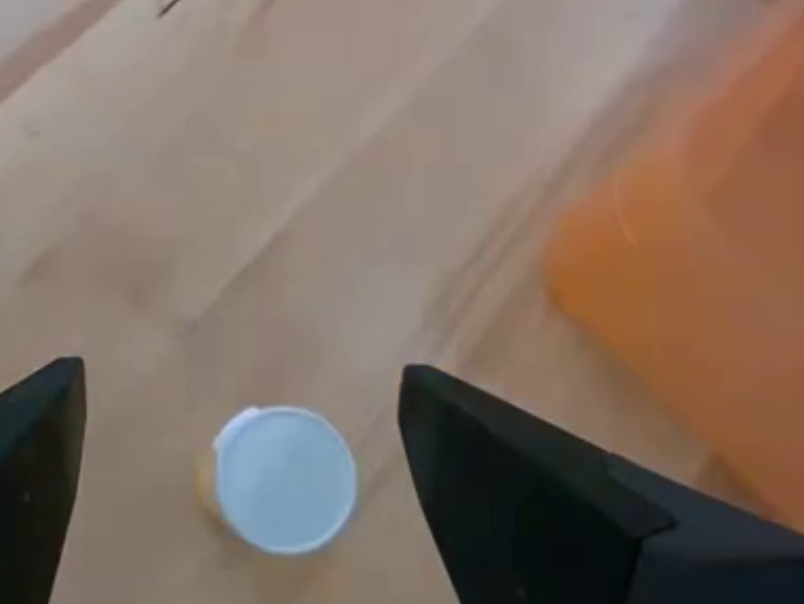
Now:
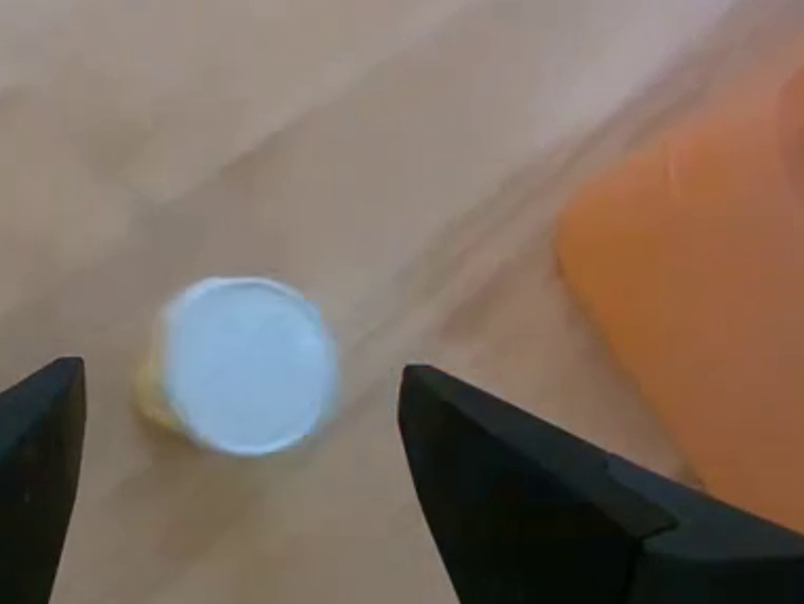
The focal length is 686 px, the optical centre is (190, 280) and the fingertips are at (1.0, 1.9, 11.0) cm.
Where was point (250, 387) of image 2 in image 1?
[287, 497]
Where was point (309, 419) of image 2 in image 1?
[339, 515]
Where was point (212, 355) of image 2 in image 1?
[253, 475]
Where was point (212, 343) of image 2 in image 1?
[252, 464]
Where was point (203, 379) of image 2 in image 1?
[248, 496]
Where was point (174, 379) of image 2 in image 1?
[225, 501]
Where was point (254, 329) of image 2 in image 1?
[283, 448]
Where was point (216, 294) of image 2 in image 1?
[252, 424]
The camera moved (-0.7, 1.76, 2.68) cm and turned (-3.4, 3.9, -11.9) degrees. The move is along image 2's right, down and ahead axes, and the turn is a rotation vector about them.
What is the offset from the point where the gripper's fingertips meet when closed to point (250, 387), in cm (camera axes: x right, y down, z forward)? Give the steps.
In image 1: (287, 497)
Lens distortion: small
Without the rotation = (287, 497) rotated by (3.4, -3.9, 11.9) degrees = (197, 462)
Disparity in y = 462 - 387 = 75 px
Pixels from centre = 462 - 280 = 182 px
Depth = (focal length * move down - pixels from centre * move ahead) / disparity = (686 * 1.76 - 182 * 2.68) / 75 = (1207.36 - 487.76) / 75 = 719.6 / 75 = 9.6 cm
Right of the camera = (x - centre x) * depth / focal length = (250 - 190) * 9.6 / 686 = 0.8 cm
Down from the camera = (y - centre y) * depth / focal length = (387 - 280) * 9.6 / 686 = 1.5 cm
From the fingertips = (right, down, depth) - fingertips = (0.8, 1.5, 9.6) - (1.0, 1.9, 11.0) = (-0.2, -0.4, -1.4) cm
Would the fingertips close on that exact spot? yes
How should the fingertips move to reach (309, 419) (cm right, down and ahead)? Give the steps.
In image 1: (339, 515)
Lens distortion: small
Without the rotation = (339, 515) rotated by (3.4, -3.9, 11.9) degrees = (243, 489)
Disparity in y = 489 - 419 = 70 px
Pixels from centre = 489 - 280 = 209 px
Depth = (focal length * move down - pixels from centre * move ahead) / disparity = (686 * 1.76 - 209 * 2.68) / 70 = (1207.36 - 560.12) / 70 = 647.24 / 70 = 9.2 cm
Right of the camera = (x - centre x) * depth / focal length = (309 - 190) * 9.2 / 686 = 1.6 cm
Down from the camera = (y - centre y) * depth / focal length = (419 - 280) * 9.2 / 686 = 1.9 cm
From the fingertips = (right, down, depth) - fingertips = (1.6, 1.9, 9.2) - (1.0, 1.9, 11.0) = (0.6, 0.0, -1.8) cm
Would the fingertips close on that exact spot? yes
